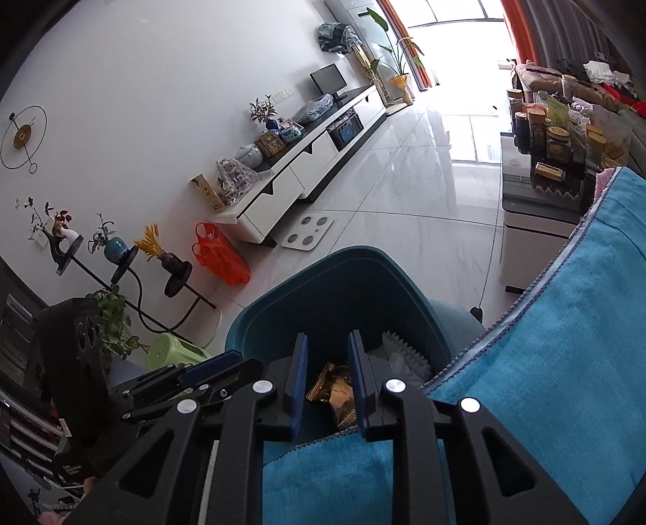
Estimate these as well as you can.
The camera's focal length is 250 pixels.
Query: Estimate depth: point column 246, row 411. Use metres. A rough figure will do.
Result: 0.06 metres
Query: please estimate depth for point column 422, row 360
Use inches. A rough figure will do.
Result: 9 inches
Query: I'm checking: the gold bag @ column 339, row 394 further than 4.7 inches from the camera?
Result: Yes
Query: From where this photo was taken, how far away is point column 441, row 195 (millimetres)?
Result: 1181 millimetres
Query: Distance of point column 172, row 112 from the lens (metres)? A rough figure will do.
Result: 1.07 metres
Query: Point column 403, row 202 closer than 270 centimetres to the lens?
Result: Yes
